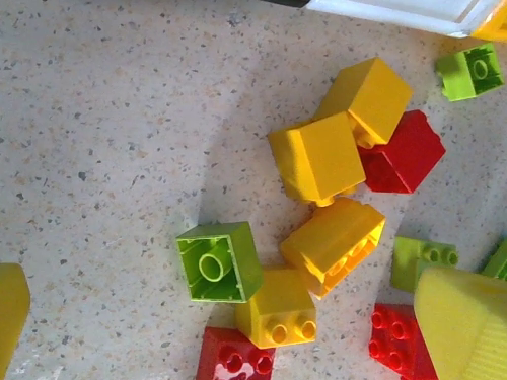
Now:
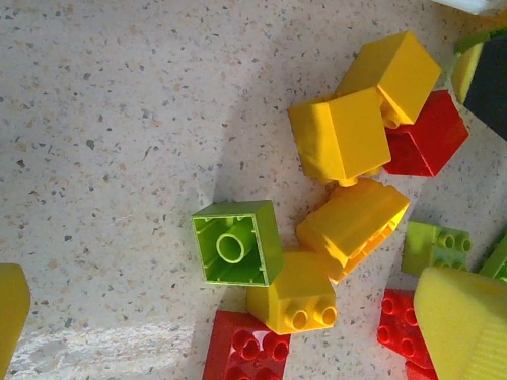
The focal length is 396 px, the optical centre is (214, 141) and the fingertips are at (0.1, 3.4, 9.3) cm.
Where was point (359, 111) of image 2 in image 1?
[330, 135]
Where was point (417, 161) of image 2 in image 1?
[395, 179]
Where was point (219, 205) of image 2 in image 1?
[203, 227]
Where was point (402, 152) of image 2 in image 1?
[381, 171]
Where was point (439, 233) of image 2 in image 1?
[424, 247]
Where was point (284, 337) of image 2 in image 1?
[266, 351]
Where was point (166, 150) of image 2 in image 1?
[152, 178]
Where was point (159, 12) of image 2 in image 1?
[142, 54]
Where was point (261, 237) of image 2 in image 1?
[236, 257]
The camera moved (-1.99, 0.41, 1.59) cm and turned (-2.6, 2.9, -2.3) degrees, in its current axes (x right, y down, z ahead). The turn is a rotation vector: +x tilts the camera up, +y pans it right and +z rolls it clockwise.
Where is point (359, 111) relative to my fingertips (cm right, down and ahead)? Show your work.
In image 1: (330, 135)
Lens distortion: small
Without the rotation = (330, 135) rotated by (2.6, -2.9, 2.3) degrees = (309, 121)
Parallax in x = 309 − 359 = -50 px
Pixels from centre = 309 − 214 = 95 px
Depth = (focal length × move right − pixels from centre × move ahead) / parallax = (396 × (-1.99) − 95 × 1.59) / (-50) = (-788.04 − 151.05) / (-50) = -939.09 / (-50) = 18.8 cm
Right of the camera = (x − centre x) × depth / focal length = (359 − 214) × 18.8 / 396 = 6.9 cm
Down from the camera = (y − centre y) × depth / focal length = (111 − 141) × 18.8 / 396 = -1.4 cm
From the fingertips = (right, down, depth) − fingertips = (6.9, -1.4, 18.8) − (0.1, 3.4, 9.3) = (6.8, -4.8, 9.5) cm
Is that point where the fingertips would close? no
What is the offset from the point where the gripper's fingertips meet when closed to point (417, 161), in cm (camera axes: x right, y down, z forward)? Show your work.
In image 1: (395, 179)
Lens distortion: small
Without the rotation = (395, 179) rotated by (2.6, -2.9, 2.3) degrees = (369, 167)
Parallax in x = 369 − 417 = -48 px
Pixels from centre = 369 − 214 = 155 px
Depth = (focal length × move right − pixels from centre × move ahead) / parallax = (396 × (-1.99) − 155 × 1.59) / (-48) = (-788.04 − 246.45) / (-48) = -1034.49 / (-48) = 21.6 cm
Right of the camera = (x − centre x) × depth / focal length = (417 − 214) × 21.6 / 396 = 11.1 cm
Down from the camera = (y − centre y) × depth / focal length = (161 − 141) × 21.6 / 396 = 1.1 cm
From the fingertips = (right, down, depth) − fingertips = (11.1, 1.1, 21.6) − (0.1, 3.4, 9.3) = (11.0, -2.3, 12.3) cm
Is that point where the fingertips would close? no
